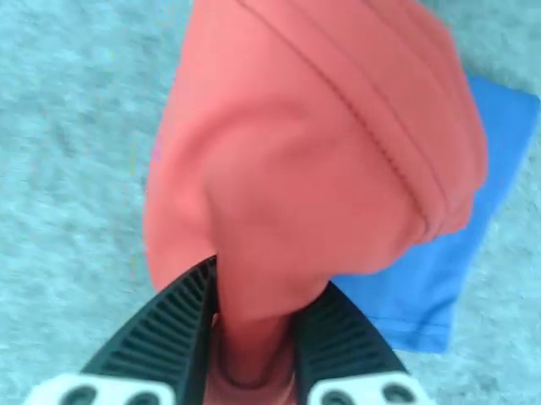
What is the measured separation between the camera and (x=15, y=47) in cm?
20.6

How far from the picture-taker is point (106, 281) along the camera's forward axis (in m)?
0.237

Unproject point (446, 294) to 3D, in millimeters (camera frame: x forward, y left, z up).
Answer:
(232, -102, -55)

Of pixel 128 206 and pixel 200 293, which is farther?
pixel 128 206

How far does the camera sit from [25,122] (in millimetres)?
214

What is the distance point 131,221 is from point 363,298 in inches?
5.76

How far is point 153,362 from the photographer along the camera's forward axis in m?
0.083

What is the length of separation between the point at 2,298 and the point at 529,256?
34.0cm

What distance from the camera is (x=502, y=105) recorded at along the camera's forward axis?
0.208 m

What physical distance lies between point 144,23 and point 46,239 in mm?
138

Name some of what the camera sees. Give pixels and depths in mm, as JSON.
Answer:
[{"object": "folded blue shirt", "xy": [423, 288], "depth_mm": 229}]

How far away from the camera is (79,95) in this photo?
21.3 centimetres

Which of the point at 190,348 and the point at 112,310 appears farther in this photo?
the point at 112,310

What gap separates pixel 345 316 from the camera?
9.9 centimetres

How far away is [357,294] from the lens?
0.739 ft

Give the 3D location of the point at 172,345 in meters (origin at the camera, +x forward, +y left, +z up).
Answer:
(0.088, 0.025, -0.033)

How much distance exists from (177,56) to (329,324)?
0.175 meters

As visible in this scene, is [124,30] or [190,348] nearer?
[190,348]
